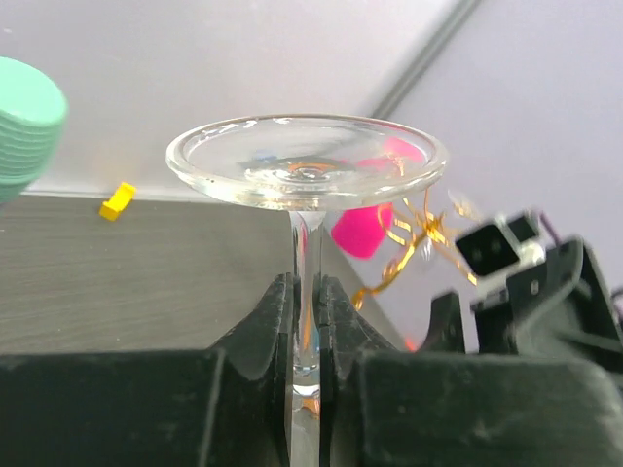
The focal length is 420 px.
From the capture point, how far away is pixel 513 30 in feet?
2.596

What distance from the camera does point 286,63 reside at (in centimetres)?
73.8

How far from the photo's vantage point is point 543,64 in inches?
29.96

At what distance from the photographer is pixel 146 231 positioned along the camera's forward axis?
2.337 feet

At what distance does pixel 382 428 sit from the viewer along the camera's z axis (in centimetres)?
3.3

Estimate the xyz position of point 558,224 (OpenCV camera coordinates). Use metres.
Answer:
(0.446, -0.016, 0.755)

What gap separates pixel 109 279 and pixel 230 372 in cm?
63.4

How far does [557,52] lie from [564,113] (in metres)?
0.111

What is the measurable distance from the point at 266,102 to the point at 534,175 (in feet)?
1.699

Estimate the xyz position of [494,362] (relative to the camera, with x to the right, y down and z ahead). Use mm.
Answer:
(15, 11, 34)

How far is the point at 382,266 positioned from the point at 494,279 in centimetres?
64.4

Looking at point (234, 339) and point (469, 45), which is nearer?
point (234, 339)

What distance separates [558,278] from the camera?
0.834 ft

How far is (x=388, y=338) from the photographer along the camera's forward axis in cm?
90.2

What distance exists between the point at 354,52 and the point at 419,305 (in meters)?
0.546

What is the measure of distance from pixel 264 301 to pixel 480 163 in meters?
0.822

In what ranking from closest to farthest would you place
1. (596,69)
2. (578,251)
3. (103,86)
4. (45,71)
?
(578,251)
(45,71)
(103,86)
(596,69)

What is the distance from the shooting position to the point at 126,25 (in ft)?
1.783

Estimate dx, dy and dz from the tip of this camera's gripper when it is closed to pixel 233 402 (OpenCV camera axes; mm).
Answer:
(-5, -2, -107)

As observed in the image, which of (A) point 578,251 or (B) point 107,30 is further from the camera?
(B) point 107,30

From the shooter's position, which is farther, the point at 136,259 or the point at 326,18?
the point at 326,18

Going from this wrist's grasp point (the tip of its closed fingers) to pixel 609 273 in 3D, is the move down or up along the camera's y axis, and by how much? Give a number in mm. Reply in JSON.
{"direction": "down", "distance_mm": 50}

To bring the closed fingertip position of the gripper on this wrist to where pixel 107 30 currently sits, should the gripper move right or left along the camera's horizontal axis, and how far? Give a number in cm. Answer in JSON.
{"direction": "left", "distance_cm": 25.8}

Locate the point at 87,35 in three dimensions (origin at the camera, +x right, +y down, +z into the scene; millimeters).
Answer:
(-283, -249, 526)

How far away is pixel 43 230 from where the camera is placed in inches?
23.65

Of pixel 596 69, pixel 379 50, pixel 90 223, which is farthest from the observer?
pixel 379 50

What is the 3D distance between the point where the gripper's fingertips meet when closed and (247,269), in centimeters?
65.7
